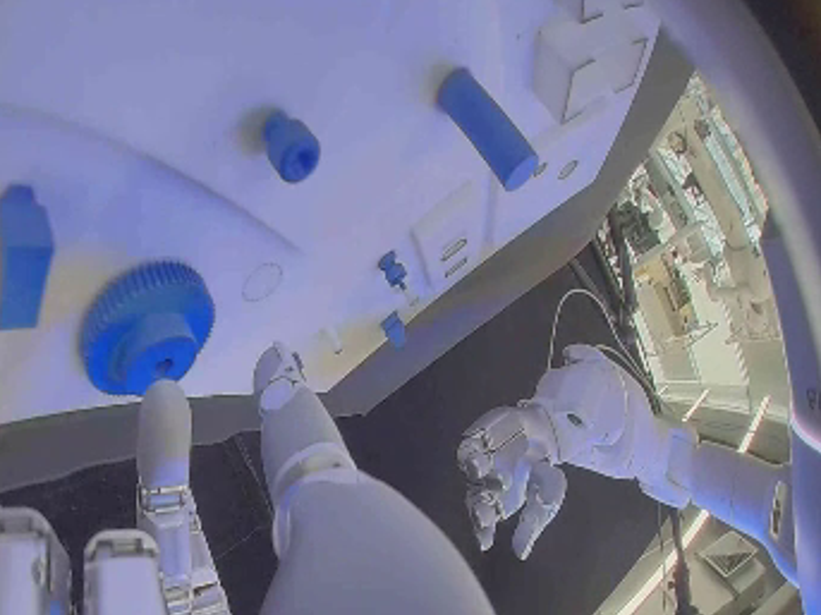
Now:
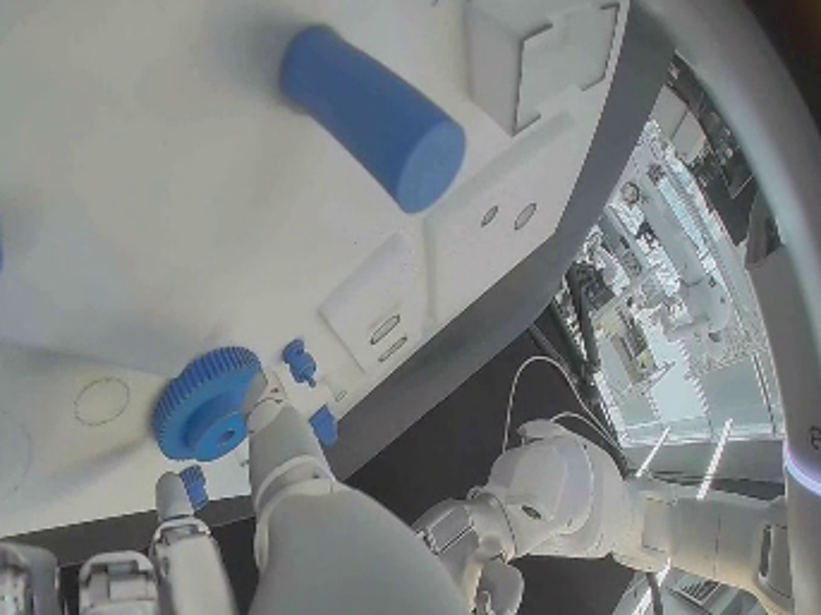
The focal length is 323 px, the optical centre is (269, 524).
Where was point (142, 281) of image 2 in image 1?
[332, 198]
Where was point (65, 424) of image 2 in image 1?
[233, 297]
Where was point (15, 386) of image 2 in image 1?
[217, 257]
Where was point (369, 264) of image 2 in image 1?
[450, 200]
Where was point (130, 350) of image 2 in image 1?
[307, 243]
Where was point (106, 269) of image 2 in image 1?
[319, 186]
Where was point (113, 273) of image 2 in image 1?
[321, 190]
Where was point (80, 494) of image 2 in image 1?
[214, 364]
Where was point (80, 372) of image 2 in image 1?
[259, 255]
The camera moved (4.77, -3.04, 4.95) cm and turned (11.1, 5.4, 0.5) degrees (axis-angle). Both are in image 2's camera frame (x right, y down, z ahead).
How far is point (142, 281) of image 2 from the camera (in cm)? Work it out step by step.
In image 1: (332, 198)
Lens distortion: too large to triangulate
Estimated depth: about 7.3 cm
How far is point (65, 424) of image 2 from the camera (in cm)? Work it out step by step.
In image 1: (233, 297)
Lens distortion: too large to triangulate
Estimated depth: about 11.1 cm
